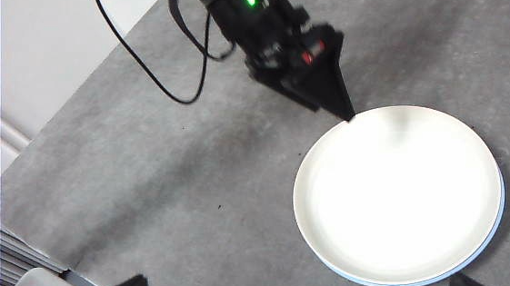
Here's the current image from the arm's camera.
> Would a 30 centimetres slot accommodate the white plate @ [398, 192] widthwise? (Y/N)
Y
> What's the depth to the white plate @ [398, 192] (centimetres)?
The estimated depth of the white plate @ [398, 192] from the camera is 44 centimetres.
